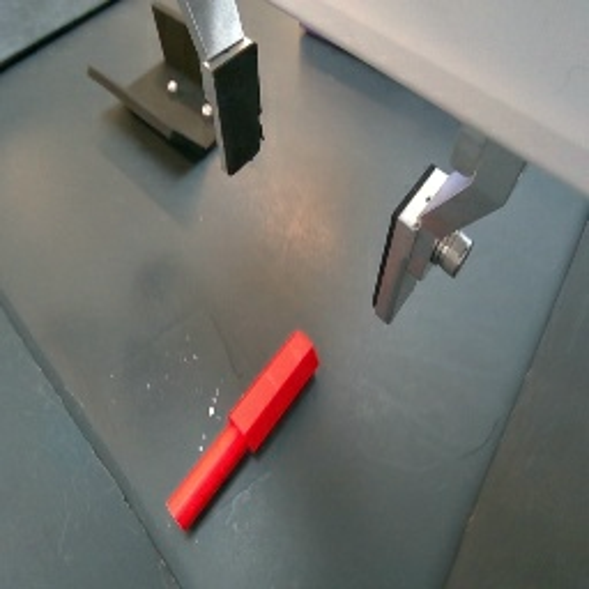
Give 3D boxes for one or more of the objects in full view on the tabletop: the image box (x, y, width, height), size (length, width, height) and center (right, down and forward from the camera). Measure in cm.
1. red plastic peg: [166, 331, 154, 198], [9.8, 1.9, 2.0], [-2.5, 5.7, 20.0] cm

